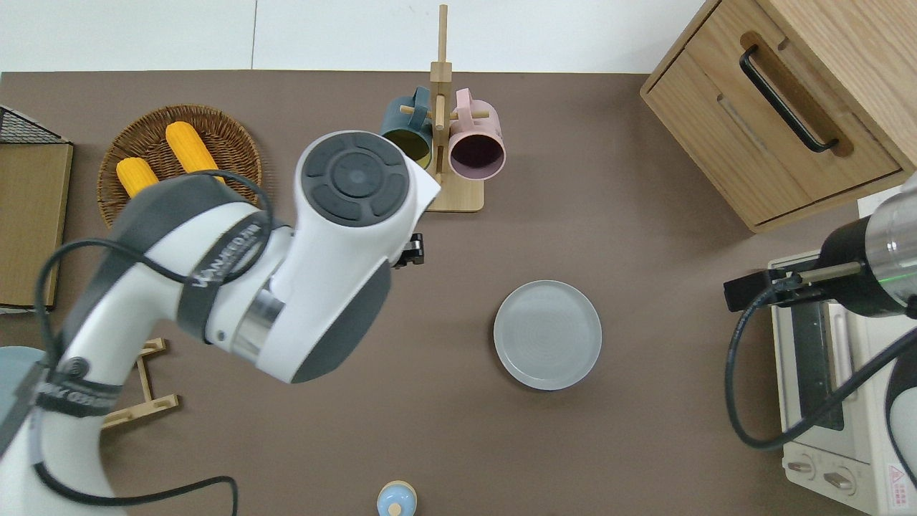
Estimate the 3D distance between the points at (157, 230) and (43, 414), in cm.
12.2
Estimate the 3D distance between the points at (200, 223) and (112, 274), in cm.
6.1
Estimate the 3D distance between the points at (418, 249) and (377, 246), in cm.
23.4
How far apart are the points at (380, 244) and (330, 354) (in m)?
0.080
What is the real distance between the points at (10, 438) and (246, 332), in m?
0.135
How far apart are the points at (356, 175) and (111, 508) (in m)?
0.255
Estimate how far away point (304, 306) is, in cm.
31.4
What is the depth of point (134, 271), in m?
0.310
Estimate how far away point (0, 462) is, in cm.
27.7
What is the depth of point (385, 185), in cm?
31.0
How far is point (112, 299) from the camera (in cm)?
30.9
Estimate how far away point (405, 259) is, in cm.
60.5
